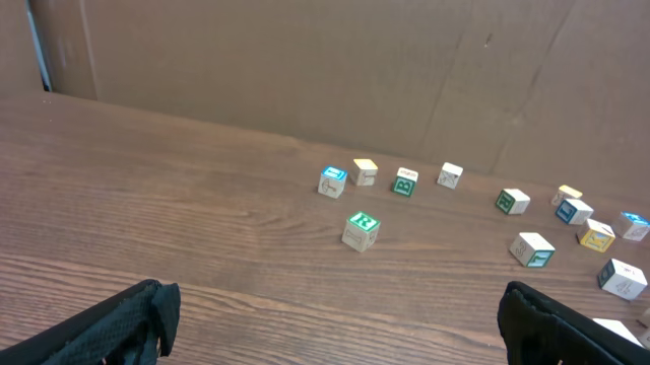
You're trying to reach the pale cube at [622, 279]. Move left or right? right
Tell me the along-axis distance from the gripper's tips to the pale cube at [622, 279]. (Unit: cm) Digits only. 22
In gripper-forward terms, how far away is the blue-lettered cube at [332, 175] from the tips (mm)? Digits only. 338
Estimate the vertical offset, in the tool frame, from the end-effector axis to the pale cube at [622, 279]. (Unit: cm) down: 19
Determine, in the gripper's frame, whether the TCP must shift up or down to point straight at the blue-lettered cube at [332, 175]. down
